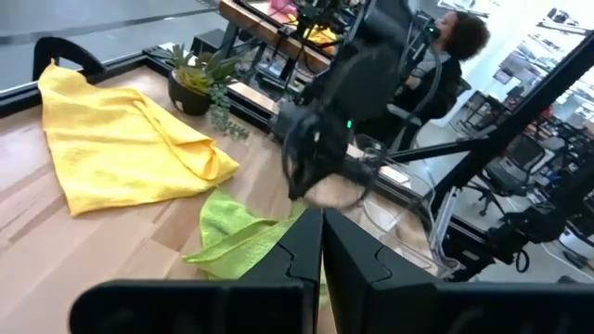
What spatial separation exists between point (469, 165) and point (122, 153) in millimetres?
653

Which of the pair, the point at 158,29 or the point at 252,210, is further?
the point at 158,29

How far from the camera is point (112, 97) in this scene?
1.573 ft

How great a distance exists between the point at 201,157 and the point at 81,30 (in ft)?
8.422

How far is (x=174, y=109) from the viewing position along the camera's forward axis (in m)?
0.565

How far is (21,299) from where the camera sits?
0.826 feet

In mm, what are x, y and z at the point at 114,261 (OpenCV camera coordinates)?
(-192, 96, 311)

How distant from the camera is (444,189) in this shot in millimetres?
682

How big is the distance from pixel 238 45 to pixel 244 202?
151.8cm

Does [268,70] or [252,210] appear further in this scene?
[268,70]

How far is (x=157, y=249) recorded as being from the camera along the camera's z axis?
1.127ft

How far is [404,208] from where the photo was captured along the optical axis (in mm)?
720

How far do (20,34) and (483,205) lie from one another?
179.91 inches

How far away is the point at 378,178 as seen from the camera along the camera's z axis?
0.715 metres

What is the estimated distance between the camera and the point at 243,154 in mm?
564

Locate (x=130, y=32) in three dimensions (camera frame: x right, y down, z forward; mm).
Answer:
(-1494, -1220, 2638)

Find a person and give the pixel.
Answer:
(455,38)

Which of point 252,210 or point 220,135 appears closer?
point 252,210
